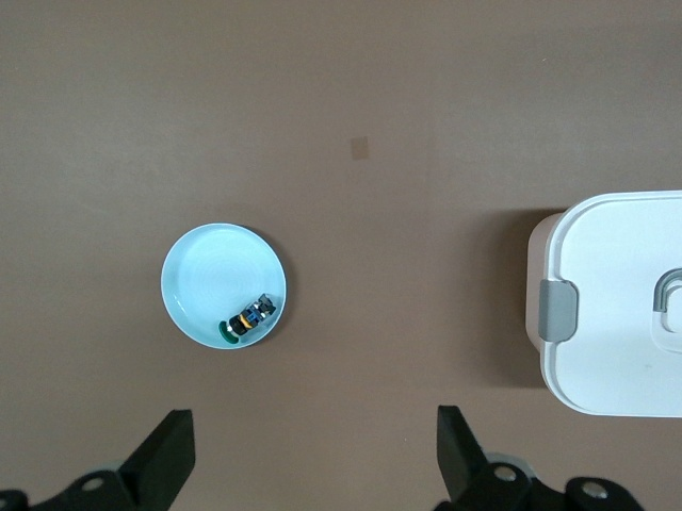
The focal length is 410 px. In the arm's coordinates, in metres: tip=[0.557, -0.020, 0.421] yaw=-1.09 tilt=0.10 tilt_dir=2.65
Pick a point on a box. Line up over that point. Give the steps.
Box: at (618, 303)
Where the gripper would land: (363, 259)
Offset right in the picture ≈ 0.267 m
Offset up in the picture ≈ -0.024 m
Picture right, in the arm's axes = (cos(yaw), sin(yaw)) = (cos(-1.09), sin(-1.09)) = (0.462, -0.887)
Picture up, in the arm's axes = (-sin(yaw), cos(yaw)) = (0.887, 0.462)
Move = offset right * picture right + offset up * picture up = 0.267 * (0.462, -0.887) + (-0.024) * (0.887, 0.462) = (0.102, -0.248) m
Target = tip + move = (0.557, -0.020) + (0.102, -0.248) = (0.659, -0.268) m
Length of the move = sqrt(0.102^2 + (-0.248)^2) = 0.268 m
Lined up already (within 0.02 m)? 0.268 >= 0.02, so no
